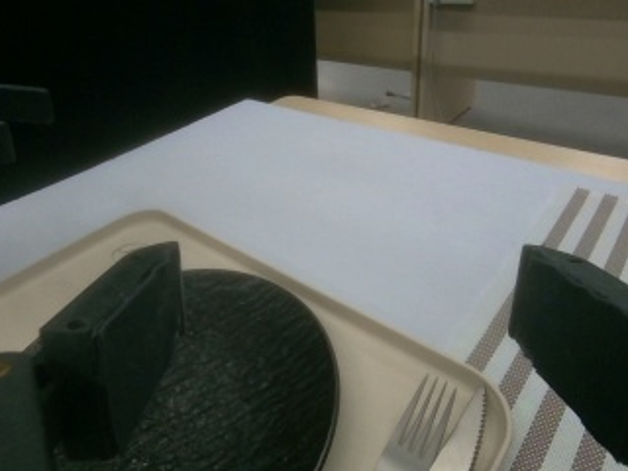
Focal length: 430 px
As far as I can tell, the surface at <548, 452> is 21.7 cm from the camera.
The distance from the camera to the surface at <497, 448> comes out to 21.3 cm.
Going straight from the surface at <548, 452> to the surface at <497, 448> covers 2.8 cm.
In this photo, of the surface at <513, 120> and the surface at <417, 136>, the one closer to the camera is the surface at <417, 136>.
